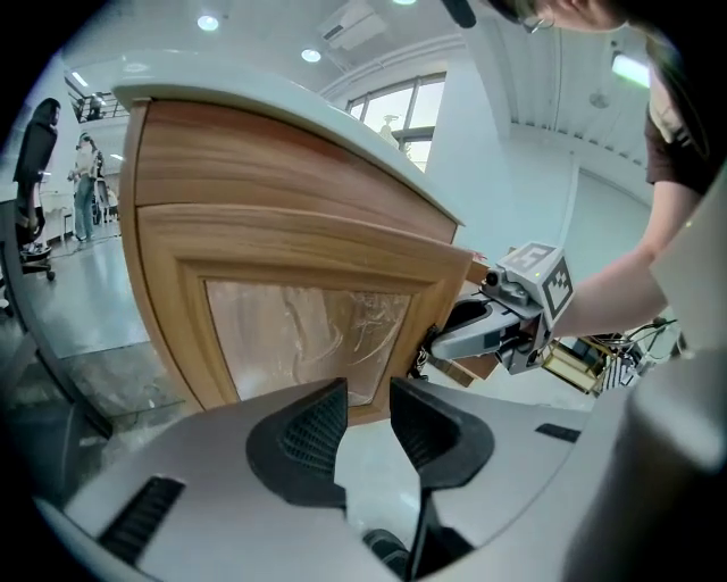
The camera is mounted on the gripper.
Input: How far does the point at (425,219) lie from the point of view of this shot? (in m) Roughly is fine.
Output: 0.32 m
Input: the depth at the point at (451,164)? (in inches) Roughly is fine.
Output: 88 in
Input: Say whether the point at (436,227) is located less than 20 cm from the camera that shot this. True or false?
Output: false
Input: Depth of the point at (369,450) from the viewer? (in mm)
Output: 542 mm
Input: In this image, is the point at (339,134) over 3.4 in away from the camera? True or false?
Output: true
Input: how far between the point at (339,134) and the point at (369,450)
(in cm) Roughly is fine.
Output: 88 cm
